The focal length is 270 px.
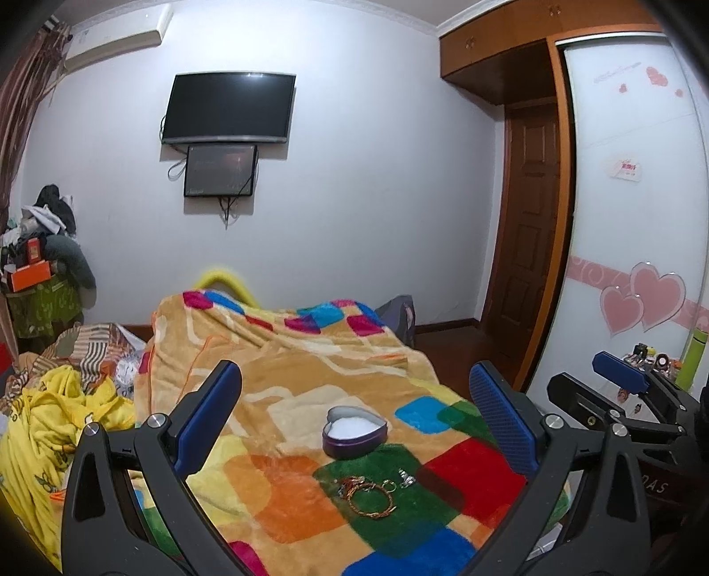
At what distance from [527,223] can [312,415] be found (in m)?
2.057

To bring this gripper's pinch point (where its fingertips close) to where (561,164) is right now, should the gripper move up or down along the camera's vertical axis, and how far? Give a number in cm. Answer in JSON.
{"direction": "up", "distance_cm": 59.0}

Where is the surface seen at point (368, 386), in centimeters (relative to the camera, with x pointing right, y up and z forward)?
(2.7, -20.7, 53.6)

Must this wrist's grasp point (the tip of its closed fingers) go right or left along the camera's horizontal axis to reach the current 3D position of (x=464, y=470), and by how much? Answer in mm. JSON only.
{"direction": "right", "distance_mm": 158}

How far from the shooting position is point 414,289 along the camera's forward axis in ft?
6.570

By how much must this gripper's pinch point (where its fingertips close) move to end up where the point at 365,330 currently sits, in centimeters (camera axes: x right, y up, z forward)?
(3.6, -11.8, 80.1)

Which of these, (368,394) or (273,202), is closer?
(368,394)

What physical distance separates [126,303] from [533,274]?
2815 millimetres

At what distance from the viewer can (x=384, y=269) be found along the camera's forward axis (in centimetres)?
185.5

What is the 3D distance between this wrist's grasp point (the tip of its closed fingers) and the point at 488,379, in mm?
64

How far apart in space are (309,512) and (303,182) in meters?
1.550

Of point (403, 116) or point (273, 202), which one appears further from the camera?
point (403, 116)

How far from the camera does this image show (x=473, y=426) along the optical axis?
41.5cm

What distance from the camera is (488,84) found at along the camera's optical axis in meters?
1.458

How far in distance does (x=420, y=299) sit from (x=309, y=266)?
2.984 ft

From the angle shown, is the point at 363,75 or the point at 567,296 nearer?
the point at 567,296

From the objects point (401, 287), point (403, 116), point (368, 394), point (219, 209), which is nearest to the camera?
point (368, 394)

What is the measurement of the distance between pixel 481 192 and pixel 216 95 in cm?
203.8

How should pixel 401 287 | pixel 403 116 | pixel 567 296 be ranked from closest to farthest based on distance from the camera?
pixel 567 296 → pixel 403 116 → pixel 401 287

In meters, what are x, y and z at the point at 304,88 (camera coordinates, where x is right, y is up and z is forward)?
(-0.305, 1.183, 1.305)

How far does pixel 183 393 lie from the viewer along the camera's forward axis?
0.490 metres

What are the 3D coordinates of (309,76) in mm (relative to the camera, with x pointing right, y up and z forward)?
(-278, 1275, 1287)

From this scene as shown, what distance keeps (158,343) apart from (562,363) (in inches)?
62.64

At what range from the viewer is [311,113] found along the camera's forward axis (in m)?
1.373

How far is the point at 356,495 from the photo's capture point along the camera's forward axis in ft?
0.900

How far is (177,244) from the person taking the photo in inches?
51.66

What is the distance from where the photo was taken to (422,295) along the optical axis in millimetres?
2047
